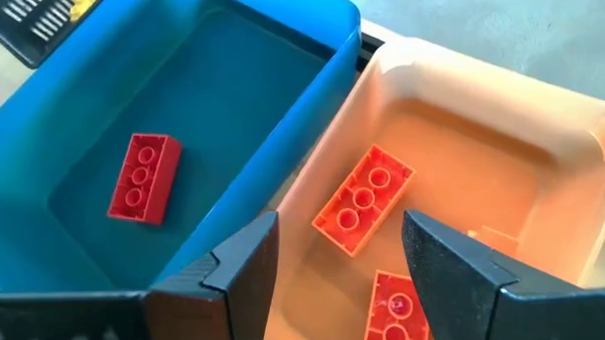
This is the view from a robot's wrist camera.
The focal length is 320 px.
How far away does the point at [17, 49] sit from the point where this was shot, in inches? From the lens, the point at [17, 49] is about 10.8 in away.
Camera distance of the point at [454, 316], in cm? From where the picture was taken, the point at [454, 316] is about 7.3 cm away.
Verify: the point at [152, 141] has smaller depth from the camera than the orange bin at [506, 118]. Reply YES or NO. NO.
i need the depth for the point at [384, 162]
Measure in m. In camera coordinates, the point at [384, 162] has a depth of 0.206 m.
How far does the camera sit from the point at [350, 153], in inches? The z-distance from the camera to the point at [350, 153] is 8.3 in.
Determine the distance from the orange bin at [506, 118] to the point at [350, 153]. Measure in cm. The 3D distance between the orange bin at [506, 118] and the point at [350, 153] comes to 9.8 cm.
